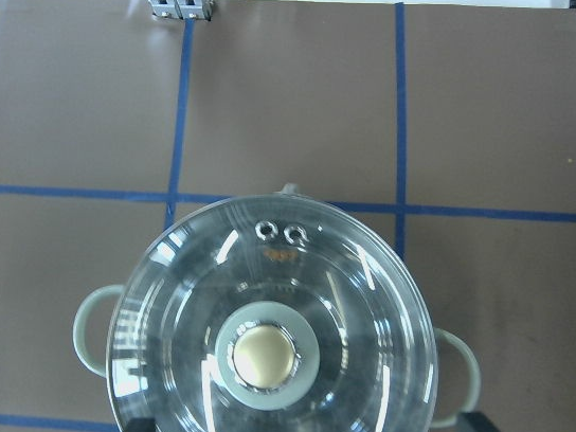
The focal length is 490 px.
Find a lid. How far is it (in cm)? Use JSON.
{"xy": [271, 339], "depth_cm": 31.1}
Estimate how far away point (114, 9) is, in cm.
57.0
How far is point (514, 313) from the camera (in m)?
0.49
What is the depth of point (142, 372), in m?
0.40
